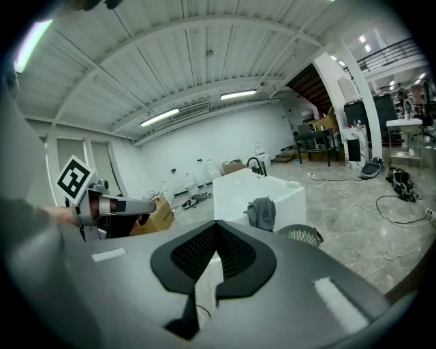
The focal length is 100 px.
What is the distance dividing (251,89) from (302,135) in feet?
7.143

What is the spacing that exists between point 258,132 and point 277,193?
3694 mm

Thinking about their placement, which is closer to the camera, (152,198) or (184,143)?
(152,198)

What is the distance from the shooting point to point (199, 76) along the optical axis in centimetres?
185.9

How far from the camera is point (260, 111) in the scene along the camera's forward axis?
153.67 inches

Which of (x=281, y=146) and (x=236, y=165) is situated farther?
(x=281, y=146)

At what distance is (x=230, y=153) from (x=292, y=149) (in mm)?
2695

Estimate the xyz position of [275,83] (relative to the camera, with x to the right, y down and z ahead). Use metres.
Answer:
(1.990, -3.047, 2.668)

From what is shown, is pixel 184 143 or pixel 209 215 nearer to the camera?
pixel 209 215

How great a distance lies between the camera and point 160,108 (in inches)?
99.40

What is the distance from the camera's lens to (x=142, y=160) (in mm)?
3513

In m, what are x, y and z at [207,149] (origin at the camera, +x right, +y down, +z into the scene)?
(-0.416, -0.819, 3.878)

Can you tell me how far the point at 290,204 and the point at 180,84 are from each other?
2940 mm

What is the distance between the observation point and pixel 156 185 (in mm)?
3816

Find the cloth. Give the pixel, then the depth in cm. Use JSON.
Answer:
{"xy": [260, 213], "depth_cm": 59.1}

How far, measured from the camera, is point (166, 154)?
3742 millimetres

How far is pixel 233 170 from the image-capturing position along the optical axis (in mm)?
3226

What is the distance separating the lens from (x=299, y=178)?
185.3 centimetres
